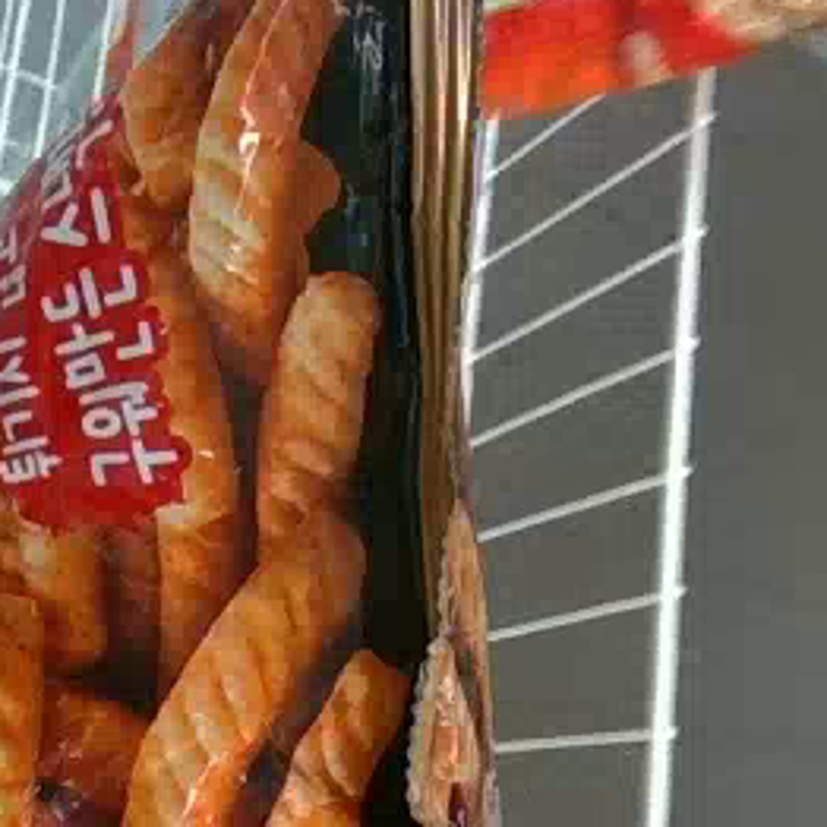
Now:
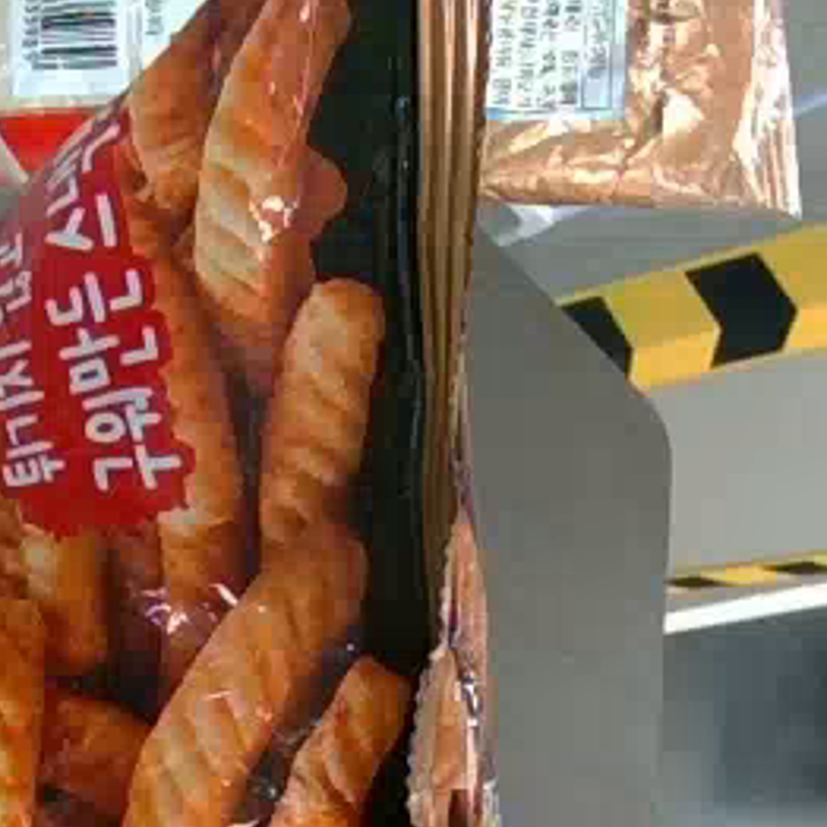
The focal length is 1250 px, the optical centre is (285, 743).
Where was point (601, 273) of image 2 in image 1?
out of view
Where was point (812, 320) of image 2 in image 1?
out of view
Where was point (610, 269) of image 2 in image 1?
out of view
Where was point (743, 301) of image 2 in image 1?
out of view
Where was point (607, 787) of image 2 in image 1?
out of view
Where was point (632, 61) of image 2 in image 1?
out of view
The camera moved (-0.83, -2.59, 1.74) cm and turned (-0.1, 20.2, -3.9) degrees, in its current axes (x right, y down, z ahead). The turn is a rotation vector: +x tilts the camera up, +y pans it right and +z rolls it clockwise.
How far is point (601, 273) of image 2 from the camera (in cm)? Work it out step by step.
In image 1: out of view, so can't triangulate
Depth: about 147.0 cm
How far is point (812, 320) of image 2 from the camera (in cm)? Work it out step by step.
In image 1: out of view, so can't triangulate
Depth: about 131.4 cm
